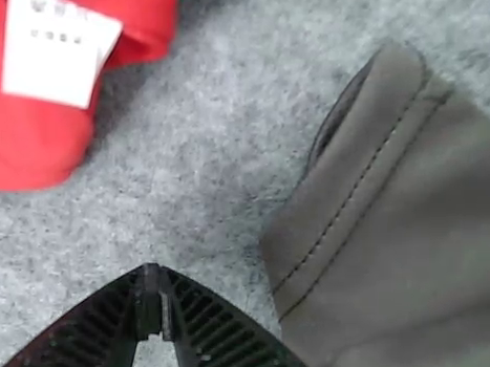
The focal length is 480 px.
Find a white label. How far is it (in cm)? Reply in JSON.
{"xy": [60, 42], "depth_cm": 7.6}
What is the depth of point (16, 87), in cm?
7.8
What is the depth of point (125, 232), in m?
0.132
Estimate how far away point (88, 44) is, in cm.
7.7
